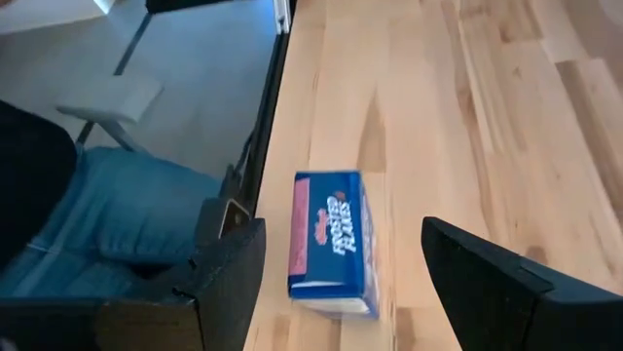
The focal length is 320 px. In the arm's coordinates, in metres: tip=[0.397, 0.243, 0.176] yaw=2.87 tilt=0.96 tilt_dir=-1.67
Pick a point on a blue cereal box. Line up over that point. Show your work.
Blue cereal box: pixel (331, 243)
Going straight down, the gripper lands at: (368, 277)
Offset right in the picture ≈ -0.016 m
Offset up in the picture ≈ 0.015 m
Picture right, in the arm's axes = (cos(yaw), sin(yaw)) = (cos(2.87), sin(2.87)) = (-0.963, 0.268)
Picture up, in the arm's axes = (-sin(yaw), cos(yaw)) = (-0.268, -0.963)
Move = offset right · picture right + offset up · picture up = -0.016 · (-0.963, 0.268) + 0.015 · (-0.268, -0.963) = (0.011, -0.019) m
Target = tip + move = (0.397, 0.243) + (0.011, -0.019) = (0.408, 0.224) m
Length of the move = √(0.011² + (-0.019)²) = 0.022 m
Lined up already (within 0.02 m)? 0.022 ≥ 0.02, so no
